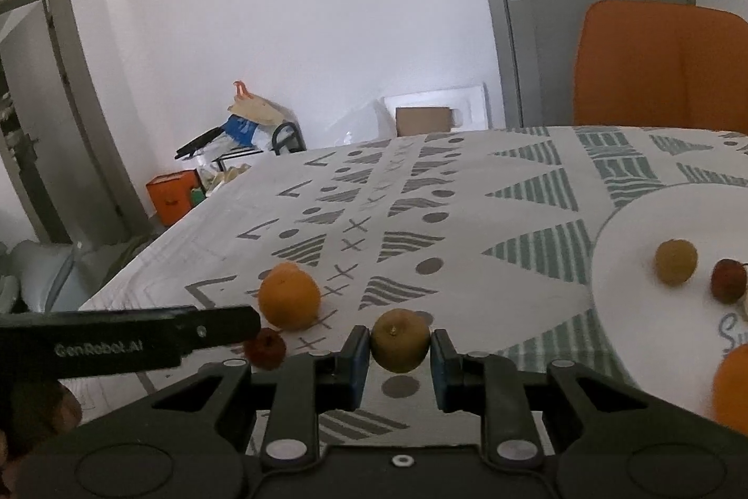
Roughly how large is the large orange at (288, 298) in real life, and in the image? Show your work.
Real size: about 4.0 cm
Opposite edges: (282, 329), (296, 266)
Size in the image = sqrt((296 - 282)^2 + (329 - 266)^2) = 65 px
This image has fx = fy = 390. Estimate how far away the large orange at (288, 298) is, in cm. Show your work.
Depth = focal length * real size / size in the image = 390 * 4.0 / 65 = 24.0 cm
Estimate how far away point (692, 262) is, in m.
0.18
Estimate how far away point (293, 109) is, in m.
1.82
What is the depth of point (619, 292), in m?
0.17
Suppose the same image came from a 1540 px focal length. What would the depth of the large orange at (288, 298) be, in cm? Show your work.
Depth = focal length * real size / size in the image = 1540 * 4.0 / 65 = 94.8 cm
